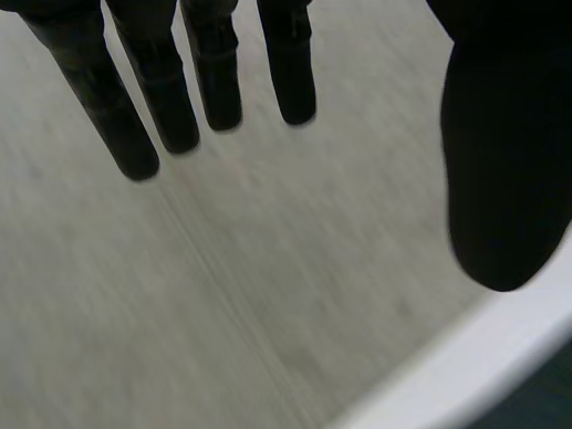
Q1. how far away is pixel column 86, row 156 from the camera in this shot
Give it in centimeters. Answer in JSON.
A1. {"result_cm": 56.8}

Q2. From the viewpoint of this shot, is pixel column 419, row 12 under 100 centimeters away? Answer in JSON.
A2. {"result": true}

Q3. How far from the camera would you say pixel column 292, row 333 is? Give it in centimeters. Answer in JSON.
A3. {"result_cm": 59.5}

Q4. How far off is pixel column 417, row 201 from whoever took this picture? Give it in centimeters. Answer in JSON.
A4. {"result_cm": 71.0}

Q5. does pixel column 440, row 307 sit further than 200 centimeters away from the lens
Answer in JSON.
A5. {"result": false}

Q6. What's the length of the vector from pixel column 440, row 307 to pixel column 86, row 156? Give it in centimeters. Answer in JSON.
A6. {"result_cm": 56.1}

